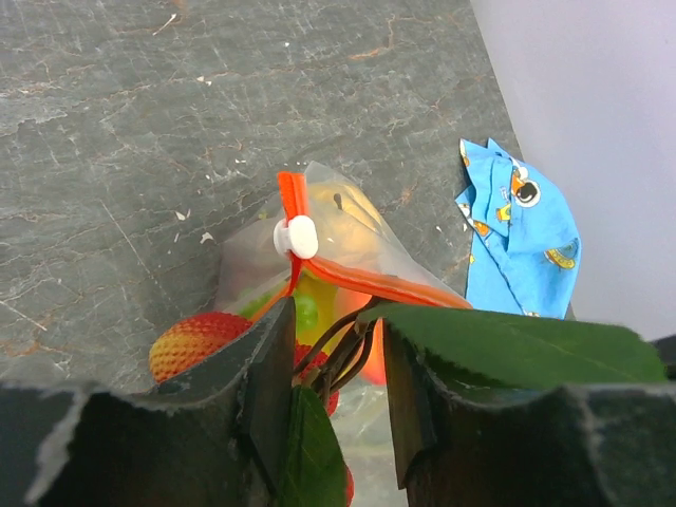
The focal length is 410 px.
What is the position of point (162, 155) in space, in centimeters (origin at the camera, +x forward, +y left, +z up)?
(32.2, 14.3, 7.6)

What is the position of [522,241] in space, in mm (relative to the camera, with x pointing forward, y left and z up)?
(531, -230, 15)

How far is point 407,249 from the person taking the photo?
443mm

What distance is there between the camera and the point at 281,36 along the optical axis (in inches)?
16.47

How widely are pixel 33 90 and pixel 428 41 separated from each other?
0.464 m

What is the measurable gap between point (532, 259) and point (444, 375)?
526 millimetres

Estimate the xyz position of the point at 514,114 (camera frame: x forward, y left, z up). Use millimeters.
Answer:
(653, -272, 220)

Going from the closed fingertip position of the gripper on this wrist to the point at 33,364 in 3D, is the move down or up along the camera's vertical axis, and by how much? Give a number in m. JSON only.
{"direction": "down", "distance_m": 0.049}

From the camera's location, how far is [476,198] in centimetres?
50.9

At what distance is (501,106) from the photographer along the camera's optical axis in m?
0.624

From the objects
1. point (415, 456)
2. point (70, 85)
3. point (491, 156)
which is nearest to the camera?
point (415, 456)

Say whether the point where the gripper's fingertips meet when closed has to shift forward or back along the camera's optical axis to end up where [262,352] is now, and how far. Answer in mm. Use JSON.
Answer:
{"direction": "back", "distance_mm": 54}

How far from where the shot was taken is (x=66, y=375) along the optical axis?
0.840 ft

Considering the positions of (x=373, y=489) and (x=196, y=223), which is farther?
(x=373, y=489)

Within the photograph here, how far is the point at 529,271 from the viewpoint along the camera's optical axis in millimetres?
546

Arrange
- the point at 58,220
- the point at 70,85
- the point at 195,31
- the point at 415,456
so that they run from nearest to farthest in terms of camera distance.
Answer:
the point at 415,456
the point at 58,220
the point at 70,85
the point at 195,31

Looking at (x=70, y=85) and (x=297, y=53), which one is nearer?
(x=70, y=85)

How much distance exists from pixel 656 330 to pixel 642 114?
286 millimetres

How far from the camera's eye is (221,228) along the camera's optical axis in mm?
335

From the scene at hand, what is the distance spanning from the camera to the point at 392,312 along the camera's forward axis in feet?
0.421

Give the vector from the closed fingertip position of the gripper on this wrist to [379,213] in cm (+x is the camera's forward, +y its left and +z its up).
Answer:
(28.5, -3.9, 6.0)

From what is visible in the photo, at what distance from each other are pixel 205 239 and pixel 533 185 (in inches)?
16.78

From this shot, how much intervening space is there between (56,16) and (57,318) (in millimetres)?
225

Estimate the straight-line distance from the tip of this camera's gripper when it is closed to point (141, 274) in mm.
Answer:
204

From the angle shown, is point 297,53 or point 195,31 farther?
point 297,53

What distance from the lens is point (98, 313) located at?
0.274m

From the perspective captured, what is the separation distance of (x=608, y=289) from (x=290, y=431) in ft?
2.011
